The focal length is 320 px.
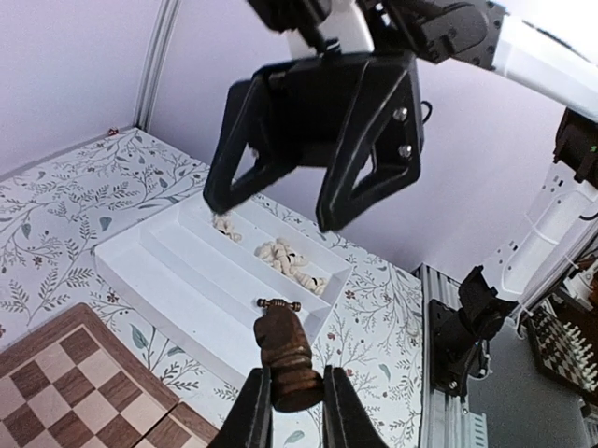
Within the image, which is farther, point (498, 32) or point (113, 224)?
point (113, 224)

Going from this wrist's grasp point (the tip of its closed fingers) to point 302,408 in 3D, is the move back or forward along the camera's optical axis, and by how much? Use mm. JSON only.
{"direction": "back", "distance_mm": 25}

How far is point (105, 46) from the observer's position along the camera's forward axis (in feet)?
1.528

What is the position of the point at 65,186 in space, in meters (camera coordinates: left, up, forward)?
(0.365, 0.053, 0.413)

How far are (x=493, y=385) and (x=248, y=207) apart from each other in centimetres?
52.7

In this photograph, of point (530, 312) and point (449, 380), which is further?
point (530, 312)

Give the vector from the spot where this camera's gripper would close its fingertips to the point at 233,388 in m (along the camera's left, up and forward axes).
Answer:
(0.066, -0.124, 0.202)

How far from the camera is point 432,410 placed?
35.3 centimetres

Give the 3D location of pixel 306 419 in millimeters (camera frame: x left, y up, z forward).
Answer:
(-2, -46, 64)

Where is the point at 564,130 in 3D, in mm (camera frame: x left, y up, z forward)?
(-328, 109, 283)

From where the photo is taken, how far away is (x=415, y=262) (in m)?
0.662

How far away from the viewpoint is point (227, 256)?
44.0 centimetres

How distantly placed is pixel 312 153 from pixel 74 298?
1.000ft

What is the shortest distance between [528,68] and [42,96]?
0.659 m

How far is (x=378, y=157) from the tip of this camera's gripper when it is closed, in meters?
0.114

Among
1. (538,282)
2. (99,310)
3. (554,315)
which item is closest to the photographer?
(99,310)

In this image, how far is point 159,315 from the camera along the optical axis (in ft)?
0.979

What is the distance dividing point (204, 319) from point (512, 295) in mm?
397

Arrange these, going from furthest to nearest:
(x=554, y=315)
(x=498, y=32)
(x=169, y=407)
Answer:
(x=554, y=315) → (x=169, y=407) → (x=498, y=32)

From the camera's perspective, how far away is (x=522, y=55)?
19.2 cm

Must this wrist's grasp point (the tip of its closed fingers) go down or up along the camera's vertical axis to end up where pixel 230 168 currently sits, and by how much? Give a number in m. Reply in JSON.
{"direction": "up", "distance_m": 0.077}

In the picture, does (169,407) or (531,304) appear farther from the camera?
(531,304)

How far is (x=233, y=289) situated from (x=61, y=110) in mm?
454

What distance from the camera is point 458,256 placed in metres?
0.627

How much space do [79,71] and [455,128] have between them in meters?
0.693

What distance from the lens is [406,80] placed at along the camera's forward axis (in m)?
0.128

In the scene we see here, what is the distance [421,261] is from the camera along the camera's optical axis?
0.658m
